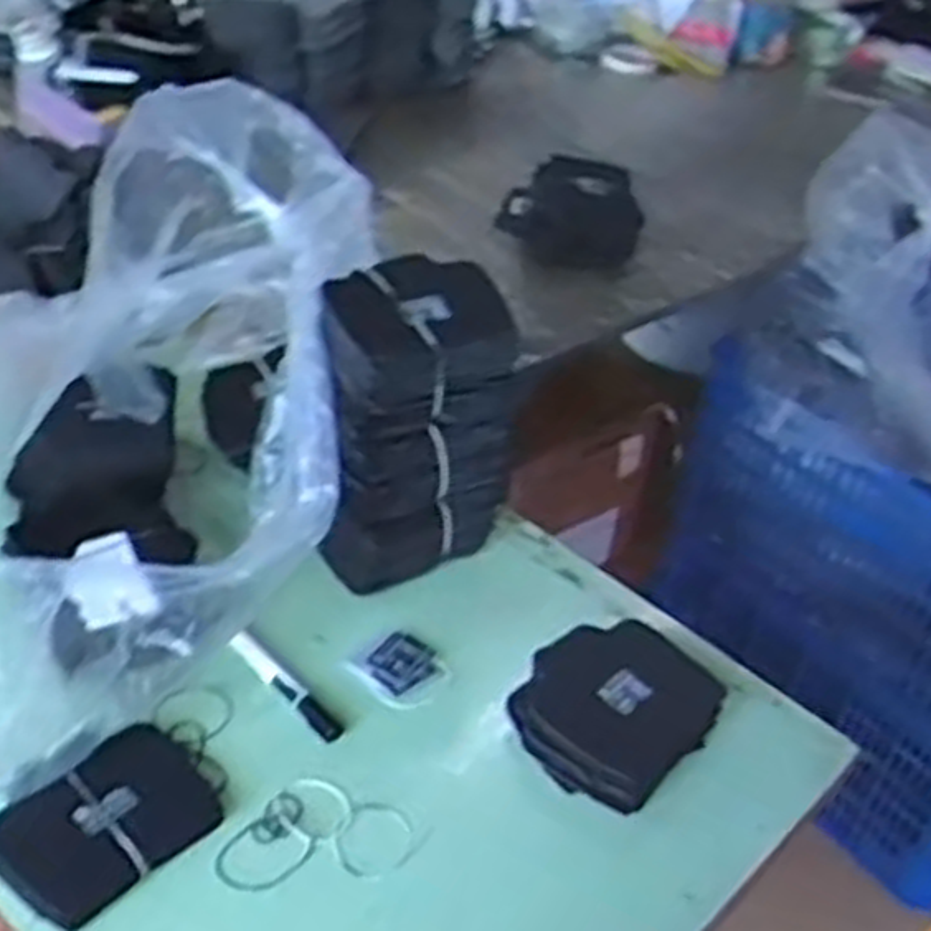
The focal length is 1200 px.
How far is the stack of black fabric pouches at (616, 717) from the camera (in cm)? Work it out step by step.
Opposite edges: (676, 645), (549, 774)
True size parallel to the image plane ≈ 13.4 cm
Apparent size = √((676 - 549)² + (774 - 645)²) = 181 px
Depth = focal length × true size / apparent size = 1200 × 13.4 / 181 = 88.8 cm
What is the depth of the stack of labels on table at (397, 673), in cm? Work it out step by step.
Opposite edges: (371, 642), (426, 700)
True size parallel to the image plane ≈ 6.1 cm
Apparent size = √((426 - 371)² + (700 - 642)²) = 80 px
Depth = focal length × true size / apparent size = 1200 × 6.1 / 80 = 91.5 cm
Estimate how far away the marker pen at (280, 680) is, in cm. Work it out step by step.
Opposite edges: (236, 636), (339, 738)
True size parallel to the image plane ≈ 10.7 cm
Apparent size = √((339 - 236)² + (738 - 636)²) = 145 px
Depth = focal length × true size / apparent size = 1200 × 10.7 / 145 = 88.6 cm
